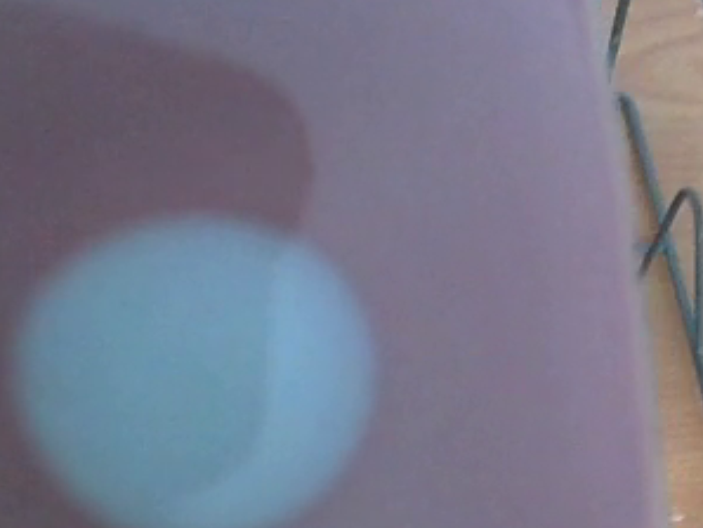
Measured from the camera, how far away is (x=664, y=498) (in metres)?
0.251

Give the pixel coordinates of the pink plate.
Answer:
(171, 423)

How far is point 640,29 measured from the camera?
0.334 metres

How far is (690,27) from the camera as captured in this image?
1.089 ft

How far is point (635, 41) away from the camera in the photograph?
33.2 cm
